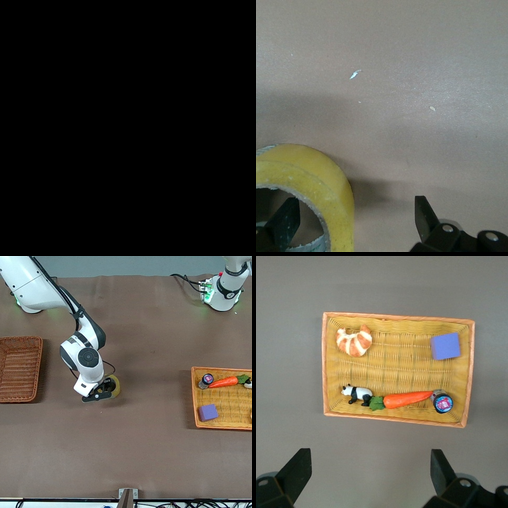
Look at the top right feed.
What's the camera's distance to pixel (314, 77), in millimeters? Somewhere near 153 mm.
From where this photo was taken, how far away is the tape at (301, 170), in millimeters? 115 mm from the camera.
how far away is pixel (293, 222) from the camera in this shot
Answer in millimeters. Roughly 134 mm from the viewpoint.
